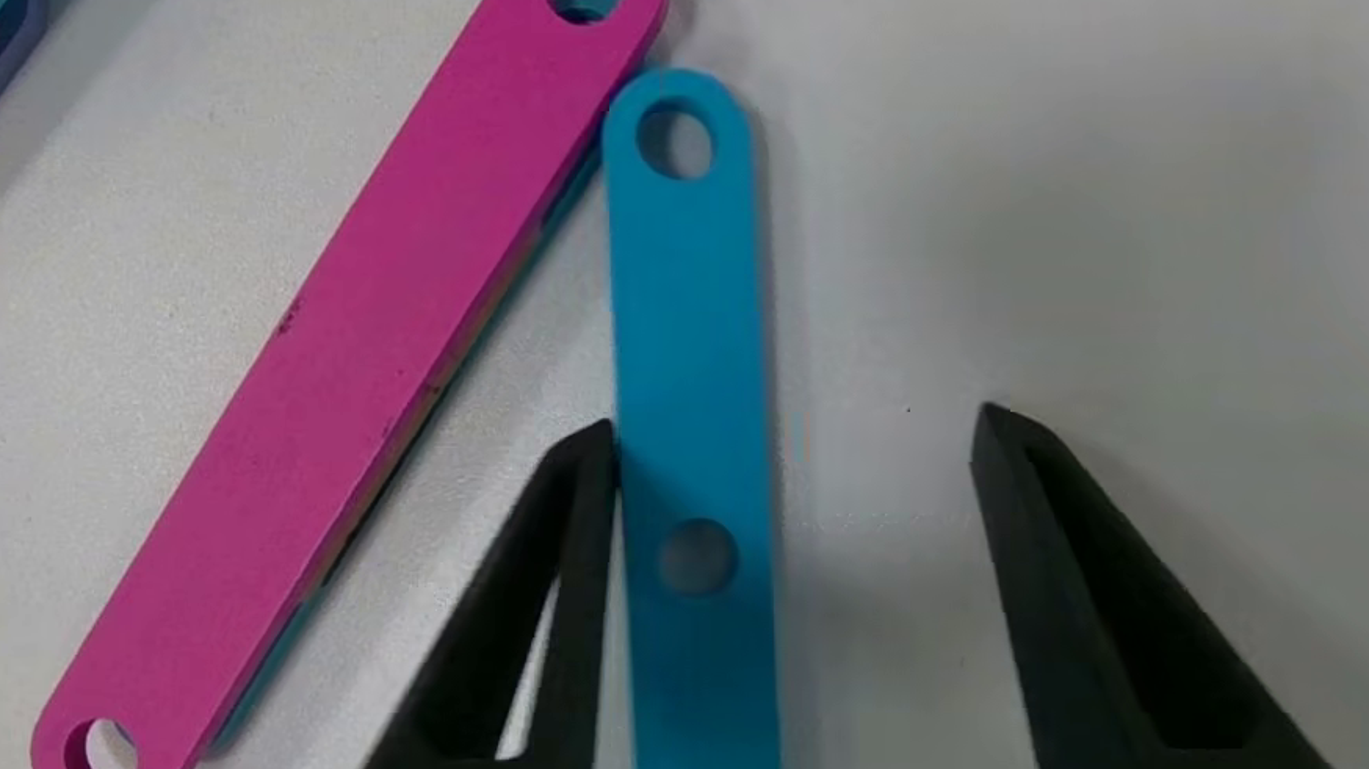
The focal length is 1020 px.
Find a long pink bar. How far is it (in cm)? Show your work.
Location: (337, 393)
Endpoints: (280, 326), (423, 415)
Apparent size = sqrt((423 - 280)^2 + (415 - 326)^2) = 168 px
Physical size ≈ 2.0 cm
Distance from the camera = focal length * physical size / apparent size = 1020 * 2.0 / 168 = 12.1 cm
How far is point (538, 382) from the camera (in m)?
0.133
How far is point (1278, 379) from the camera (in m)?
0.127
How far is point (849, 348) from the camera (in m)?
0.130
